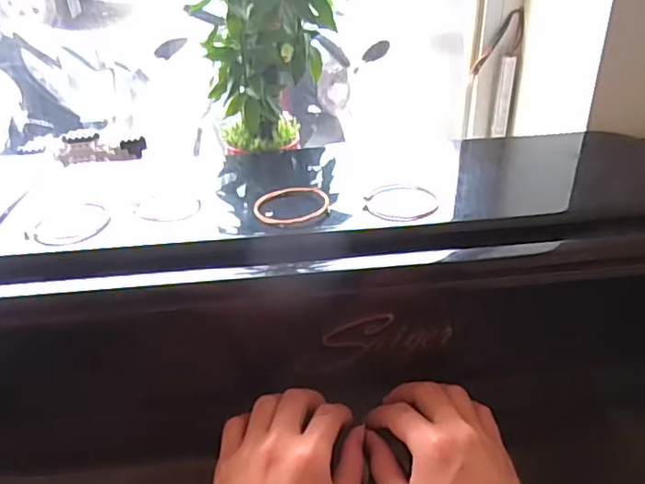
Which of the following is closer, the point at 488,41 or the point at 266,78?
the point at 266,78

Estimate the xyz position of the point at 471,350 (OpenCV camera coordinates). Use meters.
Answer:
(0.333, 0.242, 1.330)

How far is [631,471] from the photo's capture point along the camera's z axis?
45.94 inches

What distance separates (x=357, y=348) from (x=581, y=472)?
0.997 metres

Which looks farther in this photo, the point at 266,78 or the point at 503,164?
the point at 503,164

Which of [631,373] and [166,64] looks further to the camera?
[166,64]

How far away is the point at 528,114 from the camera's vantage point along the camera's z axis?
803mm

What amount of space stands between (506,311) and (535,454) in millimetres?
308

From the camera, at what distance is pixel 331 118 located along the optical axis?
1452 millimetres

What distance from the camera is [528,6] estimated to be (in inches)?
29.65

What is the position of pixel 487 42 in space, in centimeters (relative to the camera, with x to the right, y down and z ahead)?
(21.9, -26.3, 79.0)

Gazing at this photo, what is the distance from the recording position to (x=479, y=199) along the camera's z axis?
2.926 feet

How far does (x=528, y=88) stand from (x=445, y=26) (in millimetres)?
992

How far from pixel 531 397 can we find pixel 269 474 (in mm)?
1041

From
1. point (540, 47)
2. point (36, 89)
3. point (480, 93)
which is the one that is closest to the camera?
point (540, 47)

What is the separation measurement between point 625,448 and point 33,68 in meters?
1.516

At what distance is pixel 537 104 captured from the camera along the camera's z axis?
2.587 feet

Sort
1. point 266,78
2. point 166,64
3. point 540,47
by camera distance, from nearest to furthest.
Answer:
point 266,78 → point 540,47 → point 166,64

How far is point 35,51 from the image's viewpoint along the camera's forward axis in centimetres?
136.4

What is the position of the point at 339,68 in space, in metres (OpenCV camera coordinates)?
(0.040, -0.420, 1.446)

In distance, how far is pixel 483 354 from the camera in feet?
4.333

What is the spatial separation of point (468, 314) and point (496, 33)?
2.299 feet

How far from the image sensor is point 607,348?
1177 mm
